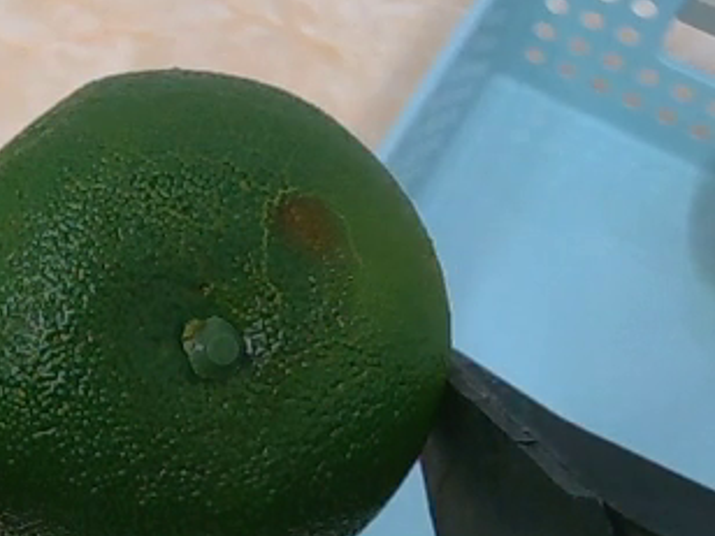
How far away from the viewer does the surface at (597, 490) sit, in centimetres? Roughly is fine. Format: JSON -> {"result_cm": 9}
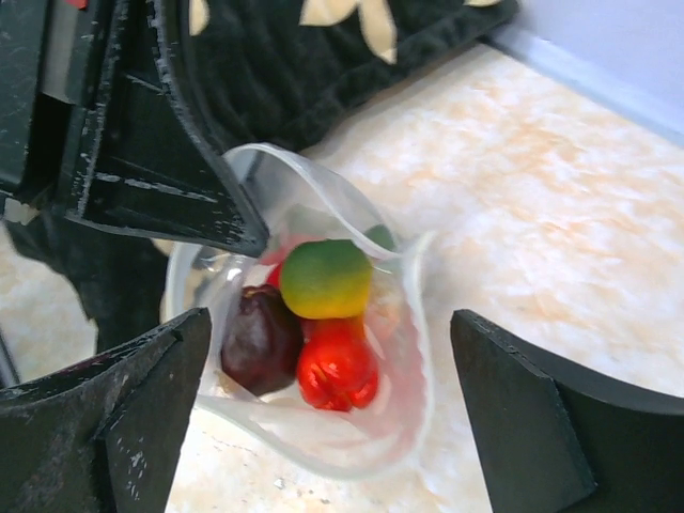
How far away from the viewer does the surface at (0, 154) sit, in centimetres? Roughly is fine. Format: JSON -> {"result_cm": 13}
